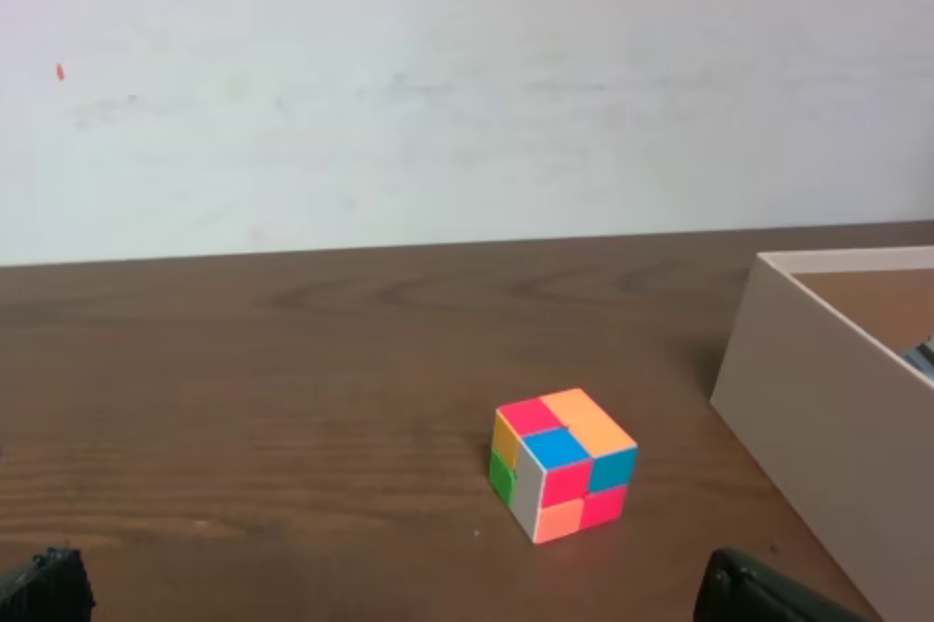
open gripper how much for the multicoloured cube at pixel (563, 453)? Give it in m.
=> roughly 0.076 m
Estimate the camera's range to the multicoloured cube at pixel (563, 453). Give it in m.
=> roughly 0.291 m
